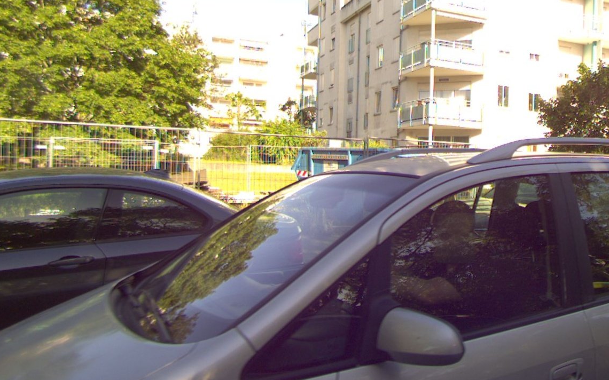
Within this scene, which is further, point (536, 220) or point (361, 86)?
point (361, 86)

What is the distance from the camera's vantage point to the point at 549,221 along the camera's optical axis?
7.67ft

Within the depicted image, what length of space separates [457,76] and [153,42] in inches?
603

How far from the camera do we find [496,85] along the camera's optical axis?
2896 cm

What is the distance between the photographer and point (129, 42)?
22.6 m

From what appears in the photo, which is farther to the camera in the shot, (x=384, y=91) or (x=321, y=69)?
(x=321, y=69)

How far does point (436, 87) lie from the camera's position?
27950 millimetres

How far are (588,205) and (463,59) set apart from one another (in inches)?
985

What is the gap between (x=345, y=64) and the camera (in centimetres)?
3823

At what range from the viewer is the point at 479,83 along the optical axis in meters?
26.4

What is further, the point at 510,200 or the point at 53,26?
the point at 53,26

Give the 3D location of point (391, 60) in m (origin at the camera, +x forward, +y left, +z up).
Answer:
(29.69, -5.08, 7.19)

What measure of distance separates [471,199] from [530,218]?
35 cm

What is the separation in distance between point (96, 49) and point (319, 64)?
22.5 metres

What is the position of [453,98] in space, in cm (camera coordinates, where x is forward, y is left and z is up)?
(2744, -806, 475)

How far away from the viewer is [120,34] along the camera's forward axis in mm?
27150

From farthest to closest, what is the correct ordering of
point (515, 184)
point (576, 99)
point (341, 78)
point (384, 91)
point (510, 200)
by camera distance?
point (341, 78) → point (384, 91) → point (576, 99) → point (515, 184) → point (510, 200)

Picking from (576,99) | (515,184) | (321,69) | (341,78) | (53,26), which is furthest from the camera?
(321,69)

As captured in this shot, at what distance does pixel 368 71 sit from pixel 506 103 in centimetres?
943

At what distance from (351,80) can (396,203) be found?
3556cm

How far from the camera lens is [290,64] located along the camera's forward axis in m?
79.0

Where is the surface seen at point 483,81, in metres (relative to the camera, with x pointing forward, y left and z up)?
(26.45, -9.41, 5.48)

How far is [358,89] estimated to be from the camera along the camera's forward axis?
35.9m
